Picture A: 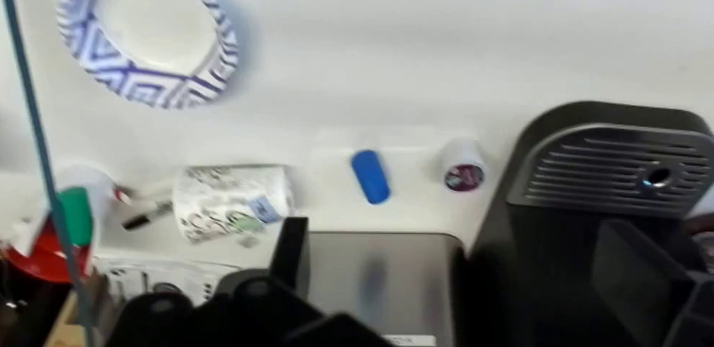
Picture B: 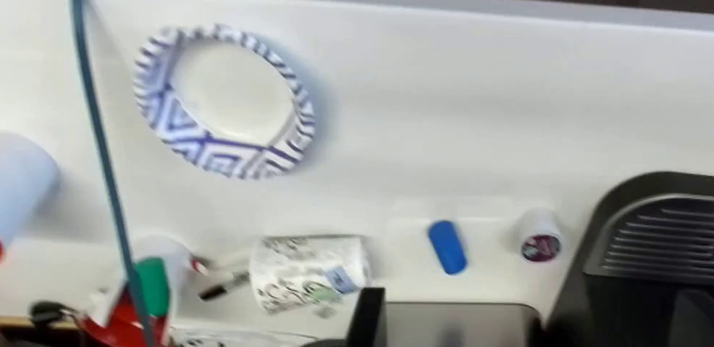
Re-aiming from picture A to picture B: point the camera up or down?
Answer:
up
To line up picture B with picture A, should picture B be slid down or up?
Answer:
up
